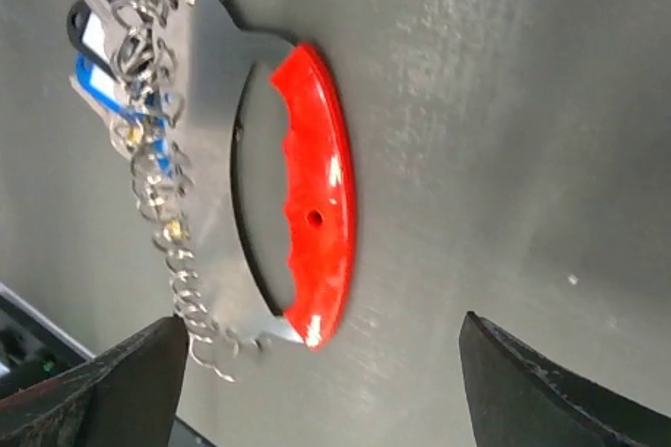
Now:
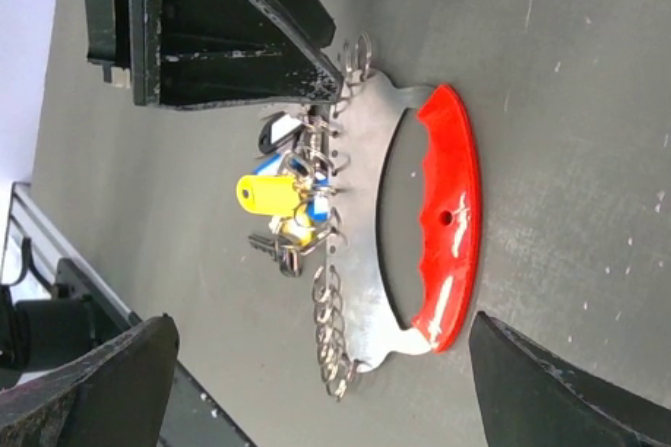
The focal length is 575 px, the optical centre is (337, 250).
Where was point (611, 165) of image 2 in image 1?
out of view
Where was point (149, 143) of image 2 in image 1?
[60, 163]
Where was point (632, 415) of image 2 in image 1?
on the gripper
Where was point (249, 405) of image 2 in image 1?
out of view
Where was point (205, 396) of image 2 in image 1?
out of view
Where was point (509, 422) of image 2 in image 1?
on the gripper
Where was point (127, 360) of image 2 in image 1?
on the gripper
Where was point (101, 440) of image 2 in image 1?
on the gripper
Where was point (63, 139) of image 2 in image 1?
out of view
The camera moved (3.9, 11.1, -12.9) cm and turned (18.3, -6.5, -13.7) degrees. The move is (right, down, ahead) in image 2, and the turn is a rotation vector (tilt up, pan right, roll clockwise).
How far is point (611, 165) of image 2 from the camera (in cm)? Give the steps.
Same point in image 1: out of view, so can't triangulate
Estimated depth ≈ 20.6 cm
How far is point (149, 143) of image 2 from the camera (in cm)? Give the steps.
Same point in image 1: (60, 163)
Lens distortion: small
Without the rotation = (60, 163) rotated by (-18.3, 6.5, 13.7) degrees = (145, 294)
Parallax in y = 294 - 143 = 151 px
Pixels from centre = 294 - 250 = 44 px
Depth = (focal length * move down - pixels from centre * move ahead) / parallax = (575 * 11.1 - 44 * (-12.9)) / 151 = (6382.5 - (-567.6)) / 151 = 6950.1 / 151 = 46.0 cm
